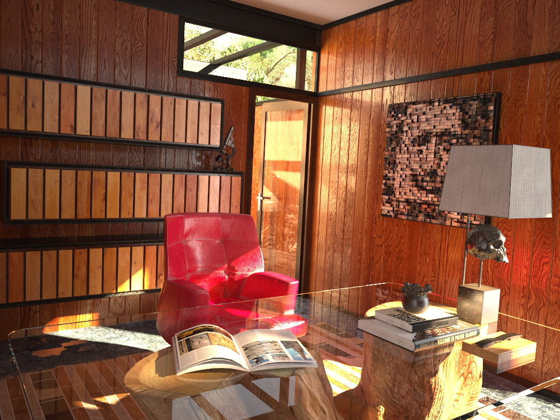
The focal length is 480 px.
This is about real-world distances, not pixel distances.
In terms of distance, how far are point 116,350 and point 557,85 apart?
8.81 feet

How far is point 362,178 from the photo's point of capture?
4.06 metres

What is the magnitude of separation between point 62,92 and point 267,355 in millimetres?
2341

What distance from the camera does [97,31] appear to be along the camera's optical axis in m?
3.41

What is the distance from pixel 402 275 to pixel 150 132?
2135 mm

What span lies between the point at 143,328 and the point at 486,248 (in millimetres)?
1384

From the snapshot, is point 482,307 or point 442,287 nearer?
point 482,307

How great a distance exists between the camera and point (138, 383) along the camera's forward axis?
131 cm

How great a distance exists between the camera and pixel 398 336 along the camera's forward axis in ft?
5.57

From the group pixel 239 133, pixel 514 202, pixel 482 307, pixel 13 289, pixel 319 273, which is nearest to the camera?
pixel 514 202

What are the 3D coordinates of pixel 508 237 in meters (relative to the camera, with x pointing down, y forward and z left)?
(0.17, 3.00, -1.41)

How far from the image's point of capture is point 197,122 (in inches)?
140

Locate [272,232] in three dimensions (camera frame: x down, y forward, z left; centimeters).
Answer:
(23, 498, 8)

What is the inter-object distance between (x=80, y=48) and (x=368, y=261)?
2.69 meters

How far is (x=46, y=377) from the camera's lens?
132 cm

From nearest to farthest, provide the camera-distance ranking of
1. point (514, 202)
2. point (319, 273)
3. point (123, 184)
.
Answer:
point (514, 202) < point (123, 184) < point (319, 273)

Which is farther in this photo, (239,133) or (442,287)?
(239,133)

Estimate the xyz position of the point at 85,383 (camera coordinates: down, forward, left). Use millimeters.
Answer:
(463, 1297, 522)

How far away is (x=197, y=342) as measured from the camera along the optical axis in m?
1.53

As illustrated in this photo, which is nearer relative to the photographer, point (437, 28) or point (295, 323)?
point (295, 323)

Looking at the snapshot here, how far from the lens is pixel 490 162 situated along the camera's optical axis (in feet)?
6.15

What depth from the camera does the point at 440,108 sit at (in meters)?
3.33

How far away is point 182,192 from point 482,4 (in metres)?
2.39
